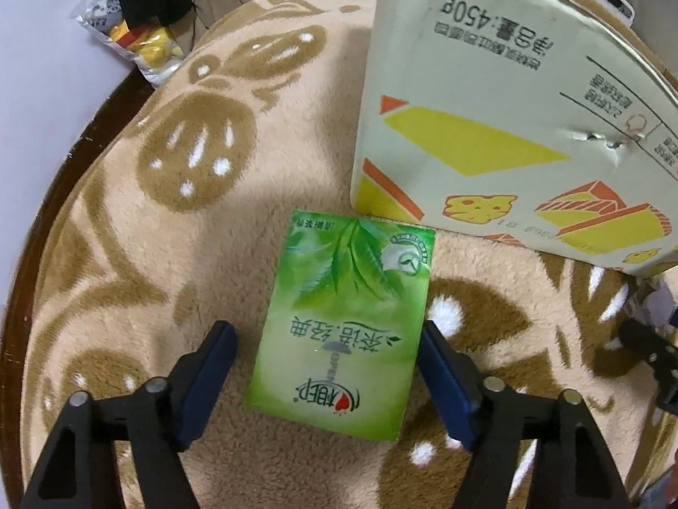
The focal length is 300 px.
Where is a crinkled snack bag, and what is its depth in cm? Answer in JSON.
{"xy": [138, 39], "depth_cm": 53.9}
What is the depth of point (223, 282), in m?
0.134
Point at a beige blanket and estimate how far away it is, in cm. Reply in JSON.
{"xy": [138, 242], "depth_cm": 14.6}
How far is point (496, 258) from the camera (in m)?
0.125
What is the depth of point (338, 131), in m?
0.162
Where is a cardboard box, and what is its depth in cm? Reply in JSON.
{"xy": [510, 118], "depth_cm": 5.8}
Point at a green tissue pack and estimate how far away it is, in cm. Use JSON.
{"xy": [346, 323], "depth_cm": 8.8}
